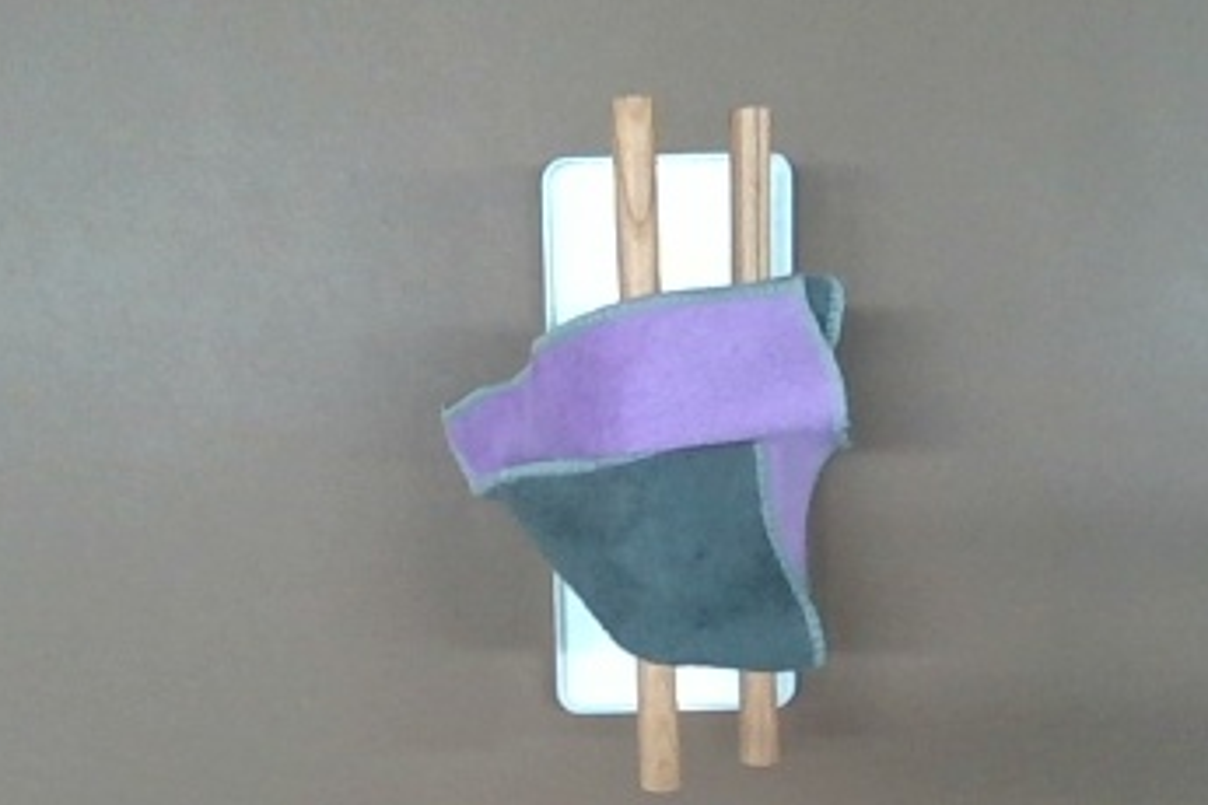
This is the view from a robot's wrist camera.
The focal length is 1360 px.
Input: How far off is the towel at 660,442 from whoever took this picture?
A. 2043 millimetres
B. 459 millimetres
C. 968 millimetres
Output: B.
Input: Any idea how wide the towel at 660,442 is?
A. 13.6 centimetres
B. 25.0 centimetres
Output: A.
